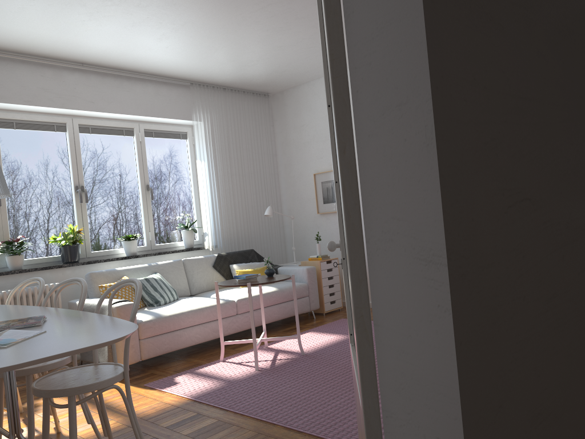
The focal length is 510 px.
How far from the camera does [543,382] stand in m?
0.70

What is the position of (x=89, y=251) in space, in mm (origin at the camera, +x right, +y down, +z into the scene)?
(-2116, 244, 5277)

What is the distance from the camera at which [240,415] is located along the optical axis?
9.98 ft

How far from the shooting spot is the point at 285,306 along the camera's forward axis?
5393 millimetres

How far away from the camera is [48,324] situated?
7.40ft

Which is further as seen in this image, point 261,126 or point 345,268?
point 261,126

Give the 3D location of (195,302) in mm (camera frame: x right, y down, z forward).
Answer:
(-918, 699, 4801)

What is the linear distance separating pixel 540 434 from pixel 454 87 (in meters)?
0.48

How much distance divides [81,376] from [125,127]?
391 cm

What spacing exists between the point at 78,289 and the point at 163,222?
1349 mm

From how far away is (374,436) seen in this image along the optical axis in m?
0.60

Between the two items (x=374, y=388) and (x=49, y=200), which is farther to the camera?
(x=49, y=200)

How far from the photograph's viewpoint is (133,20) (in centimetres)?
419

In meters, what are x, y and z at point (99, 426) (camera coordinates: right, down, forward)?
(-1.18, 1.21, 3.09)

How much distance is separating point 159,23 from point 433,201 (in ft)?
14.2

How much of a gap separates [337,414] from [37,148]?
395cm

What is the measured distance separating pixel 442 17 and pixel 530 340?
1.41 ft

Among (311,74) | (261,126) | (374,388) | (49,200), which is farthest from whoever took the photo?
(261,126)

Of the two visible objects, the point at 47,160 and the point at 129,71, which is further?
the point at 129,71

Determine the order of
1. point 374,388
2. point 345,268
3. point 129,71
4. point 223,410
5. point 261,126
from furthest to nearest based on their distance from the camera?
point 261,126 → point 129,71 → point 223,410 → point 345,268 → point 374,388

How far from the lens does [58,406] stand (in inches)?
86.7

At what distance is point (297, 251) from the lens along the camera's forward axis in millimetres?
6922

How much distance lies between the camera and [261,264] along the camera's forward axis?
5.91 meters
